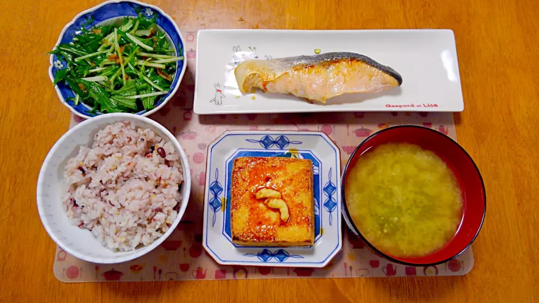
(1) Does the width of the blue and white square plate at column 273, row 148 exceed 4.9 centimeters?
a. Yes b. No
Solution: a
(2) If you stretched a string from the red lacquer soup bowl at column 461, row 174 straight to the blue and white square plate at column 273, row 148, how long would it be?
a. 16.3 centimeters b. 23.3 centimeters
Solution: a
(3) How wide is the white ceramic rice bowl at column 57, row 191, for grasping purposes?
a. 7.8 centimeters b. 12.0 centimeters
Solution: b
